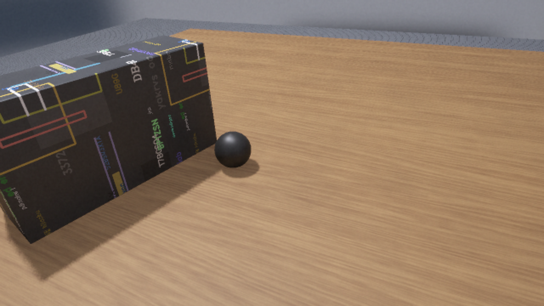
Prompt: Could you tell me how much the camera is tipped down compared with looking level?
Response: 31°.

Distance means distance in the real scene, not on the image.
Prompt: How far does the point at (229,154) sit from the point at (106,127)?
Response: 117 millimeters.

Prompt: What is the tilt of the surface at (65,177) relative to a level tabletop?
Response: 90°.

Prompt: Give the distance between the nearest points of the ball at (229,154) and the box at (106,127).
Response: 33 millimeters.

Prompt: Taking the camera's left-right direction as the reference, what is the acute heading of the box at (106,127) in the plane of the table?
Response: 50°.

